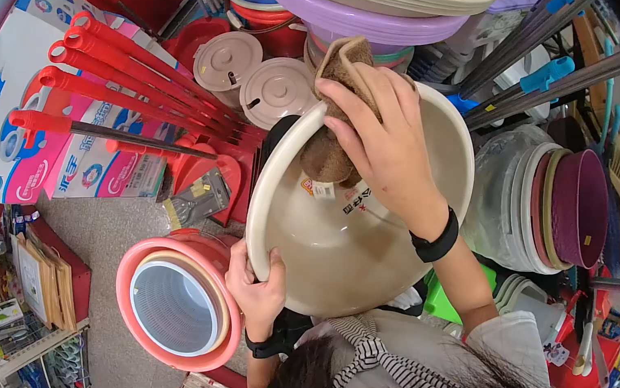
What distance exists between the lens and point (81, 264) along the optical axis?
0.824 metres

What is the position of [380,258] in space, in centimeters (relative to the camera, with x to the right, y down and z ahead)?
(13.1, 11.6, 43.3)

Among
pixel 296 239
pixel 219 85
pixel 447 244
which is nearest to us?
pixel 447 244

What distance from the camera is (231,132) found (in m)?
0.818

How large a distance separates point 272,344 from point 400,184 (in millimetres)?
256

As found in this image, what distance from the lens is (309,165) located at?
272mm

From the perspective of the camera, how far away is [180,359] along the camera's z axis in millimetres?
449

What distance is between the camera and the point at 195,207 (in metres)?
0.843

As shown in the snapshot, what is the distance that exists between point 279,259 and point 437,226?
0.578ft

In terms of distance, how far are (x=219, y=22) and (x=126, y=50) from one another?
27.45 inches

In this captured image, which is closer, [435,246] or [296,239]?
[435,246]

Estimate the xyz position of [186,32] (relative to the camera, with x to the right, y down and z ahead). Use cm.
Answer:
(-46.9, -65.5, 75.1)

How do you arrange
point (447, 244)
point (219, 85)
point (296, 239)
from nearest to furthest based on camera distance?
point (447, 244), point (296, 239), point (219, 85)

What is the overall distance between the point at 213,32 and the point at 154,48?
0.462 metres

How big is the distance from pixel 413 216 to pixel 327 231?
226 mm

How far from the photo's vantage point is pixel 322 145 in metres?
0.256

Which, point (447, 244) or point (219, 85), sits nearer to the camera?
point (447, 244)

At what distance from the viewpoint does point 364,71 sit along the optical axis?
0.579 feet

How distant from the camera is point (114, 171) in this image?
0.557 metres

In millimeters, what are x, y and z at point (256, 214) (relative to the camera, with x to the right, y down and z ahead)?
(-51, 20, 234)

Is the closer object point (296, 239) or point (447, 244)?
point (447, 244)

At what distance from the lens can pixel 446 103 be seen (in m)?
0.247

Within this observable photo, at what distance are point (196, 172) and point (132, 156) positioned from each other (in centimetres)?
26.6
